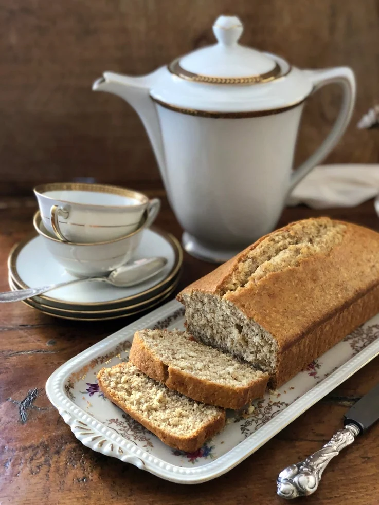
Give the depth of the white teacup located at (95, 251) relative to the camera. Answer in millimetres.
roughly 674 millimetres
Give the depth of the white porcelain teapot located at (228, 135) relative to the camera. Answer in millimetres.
roughly 691 millimetres
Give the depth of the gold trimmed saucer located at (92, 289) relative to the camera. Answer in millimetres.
roughly 689 millimetres
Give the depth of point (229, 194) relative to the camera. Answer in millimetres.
roughly 725 millimetres
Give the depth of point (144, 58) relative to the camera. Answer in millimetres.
roughly 839 millimetres
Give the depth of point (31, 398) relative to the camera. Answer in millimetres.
roughly 605 millimetres
